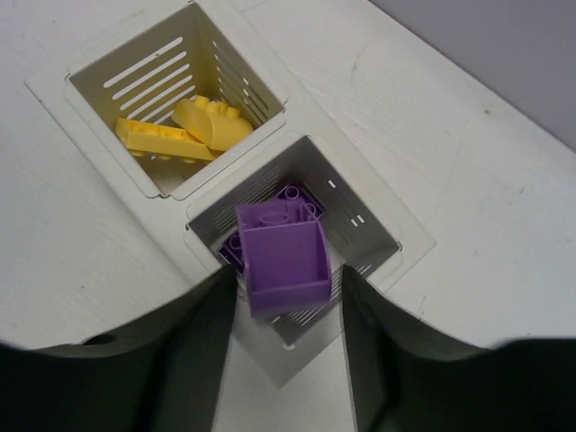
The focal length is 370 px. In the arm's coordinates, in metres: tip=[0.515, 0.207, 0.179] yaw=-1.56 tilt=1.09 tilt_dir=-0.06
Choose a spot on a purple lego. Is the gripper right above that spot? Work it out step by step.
Purple lego: pixel (286, 253)
Spot straight below the gripper: (288, 273)
Error right in the image ≈ -0.002 m
Error up in the image ≈ 0.006 m
Image right, in the arm's axes = (cos(yaw), sin(yaw)) = (cos(-1.56), sin(-1.56)) = (0.011, -1.000)
Image up, in the arm's axes = (-sin(yaw), cos(yaw)) = (1.000, 0.011)
Move = error right * image right + error up * image up = -0.002 * (0.011, -1.000) + 0.006 * (1.000, 0.011) = (0.006, 0.002) m
New position = tip + move = (0.515, 0.207) + (0.006, 0.002) = (0.521, 0.209) m
Distance to move = sqrt(0.006^2 + 0.002^2) = 0.006 m
Lined up (within 0.02 m)? 0.006 < 0.02, so yes
